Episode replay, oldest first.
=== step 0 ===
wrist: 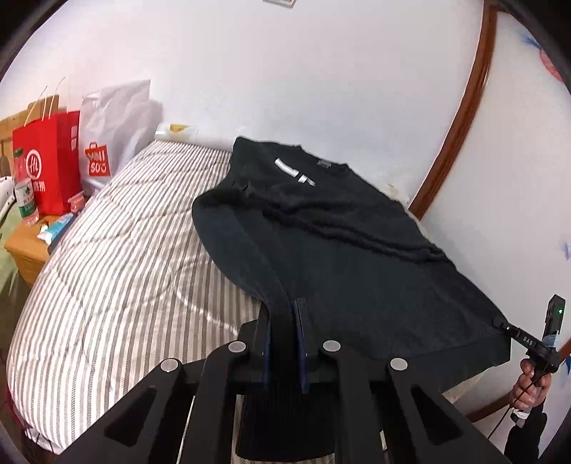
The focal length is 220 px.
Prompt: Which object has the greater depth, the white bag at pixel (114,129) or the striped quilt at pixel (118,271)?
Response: The white bag.

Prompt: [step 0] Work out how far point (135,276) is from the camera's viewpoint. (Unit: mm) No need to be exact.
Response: 185 millimeters.

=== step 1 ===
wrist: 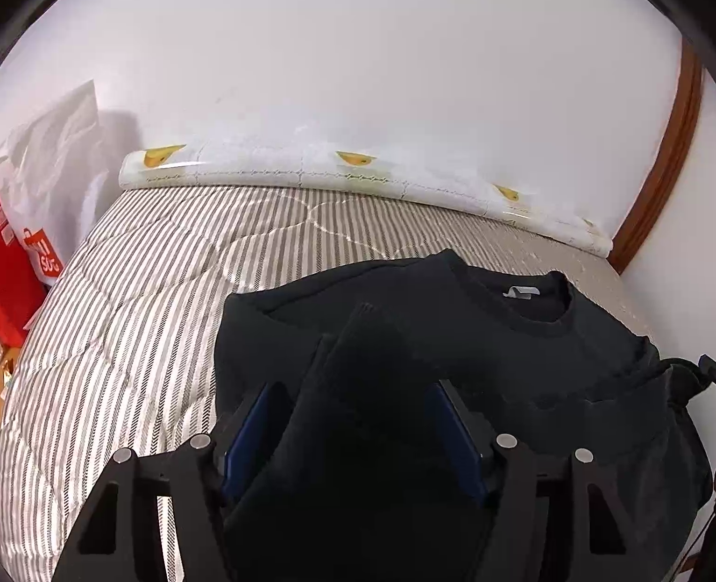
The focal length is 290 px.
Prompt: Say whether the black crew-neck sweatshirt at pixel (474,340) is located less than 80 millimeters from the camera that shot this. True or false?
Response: False.

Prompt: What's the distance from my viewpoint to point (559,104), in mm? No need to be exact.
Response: 304 millimeters.

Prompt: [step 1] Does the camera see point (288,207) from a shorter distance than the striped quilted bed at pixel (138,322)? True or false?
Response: False.

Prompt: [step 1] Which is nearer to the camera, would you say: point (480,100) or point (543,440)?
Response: Point (543,440).

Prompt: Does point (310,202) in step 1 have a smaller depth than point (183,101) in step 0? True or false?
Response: True.

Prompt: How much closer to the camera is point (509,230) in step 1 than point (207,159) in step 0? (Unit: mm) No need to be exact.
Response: 67 millimeters.

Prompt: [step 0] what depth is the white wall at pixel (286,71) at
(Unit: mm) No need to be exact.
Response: 464 millimeters.

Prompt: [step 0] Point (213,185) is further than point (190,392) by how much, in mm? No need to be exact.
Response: 310 millimeters.

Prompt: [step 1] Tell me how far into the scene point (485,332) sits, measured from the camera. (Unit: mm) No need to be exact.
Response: 204 millimeters.

